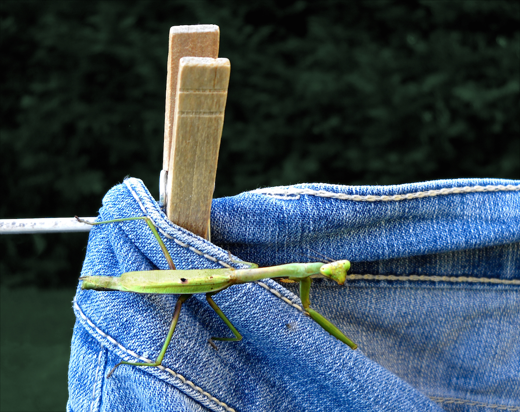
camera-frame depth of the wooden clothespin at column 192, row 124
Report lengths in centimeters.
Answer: approximately 18.8 centimeters
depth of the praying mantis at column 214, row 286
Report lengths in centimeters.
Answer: approximately 21.0 centimeters
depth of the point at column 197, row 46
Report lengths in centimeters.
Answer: approximately 19.7 centimeters
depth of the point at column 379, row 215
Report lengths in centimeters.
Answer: approximately 23.6 centimeters
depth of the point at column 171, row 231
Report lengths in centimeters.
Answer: approximately 20.9 centimeters
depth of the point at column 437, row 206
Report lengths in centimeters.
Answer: approximately 24.4 centimeters
